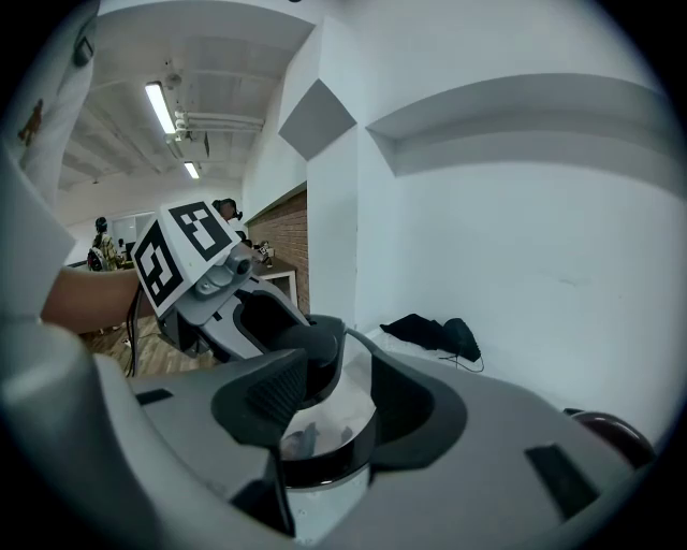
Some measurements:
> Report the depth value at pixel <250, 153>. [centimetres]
260.0
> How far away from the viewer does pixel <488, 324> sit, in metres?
0.371
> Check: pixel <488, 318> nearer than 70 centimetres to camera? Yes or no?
Yes
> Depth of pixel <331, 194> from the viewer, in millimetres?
597
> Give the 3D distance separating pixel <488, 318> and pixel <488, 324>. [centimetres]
2.0
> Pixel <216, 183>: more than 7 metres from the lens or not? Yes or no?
No
